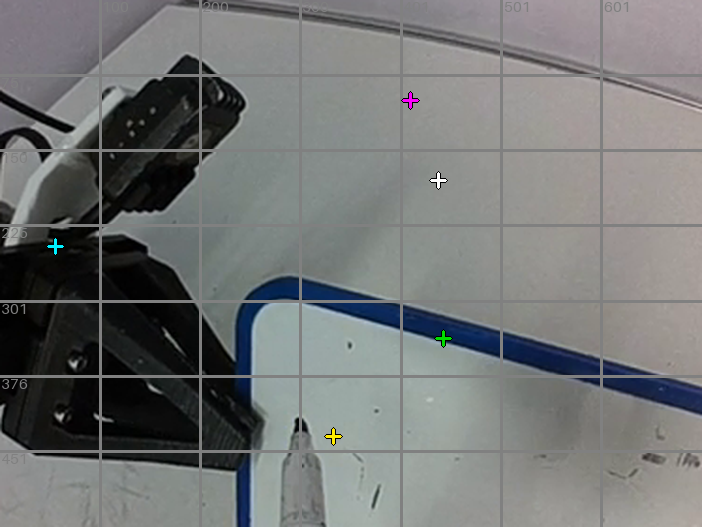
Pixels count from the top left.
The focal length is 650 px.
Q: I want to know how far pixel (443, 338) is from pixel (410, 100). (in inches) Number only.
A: 16.0
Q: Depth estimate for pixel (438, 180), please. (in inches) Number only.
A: 19.0
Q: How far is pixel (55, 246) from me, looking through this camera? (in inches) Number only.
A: 8.5
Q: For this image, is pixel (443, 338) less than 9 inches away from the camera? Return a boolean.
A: true
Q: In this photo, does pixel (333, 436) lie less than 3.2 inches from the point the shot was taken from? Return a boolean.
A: false
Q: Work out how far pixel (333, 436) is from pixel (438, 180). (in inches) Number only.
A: 12.4
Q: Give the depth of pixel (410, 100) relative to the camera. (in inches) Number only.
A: 21.5
